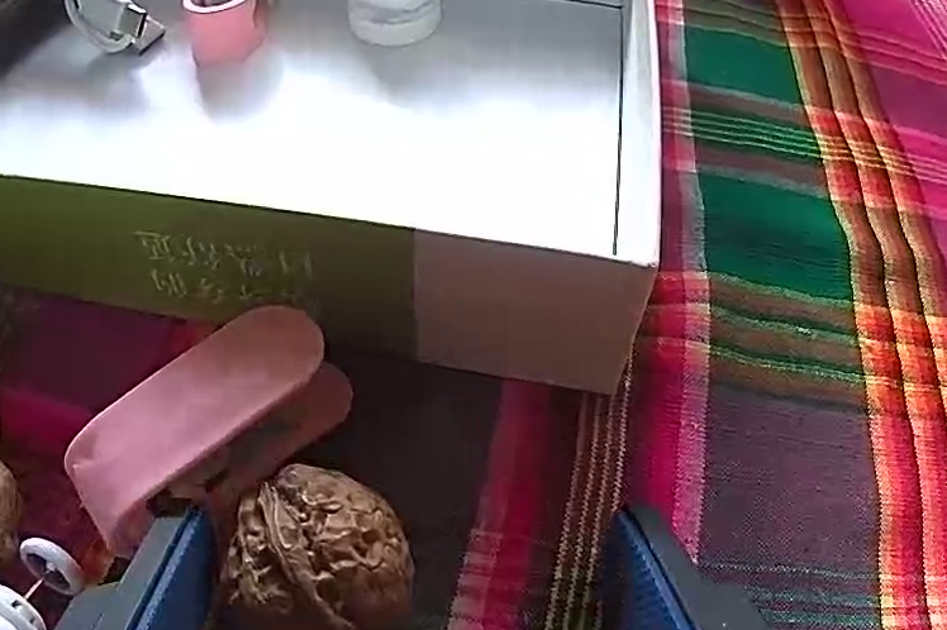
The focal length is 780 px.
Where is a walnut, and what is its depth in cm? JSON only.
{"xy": [318, 559], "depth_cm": 10.1}
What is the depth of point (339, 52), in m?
0.210
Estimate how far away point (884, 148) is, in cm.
18.8
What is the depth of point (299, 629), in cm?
9.9
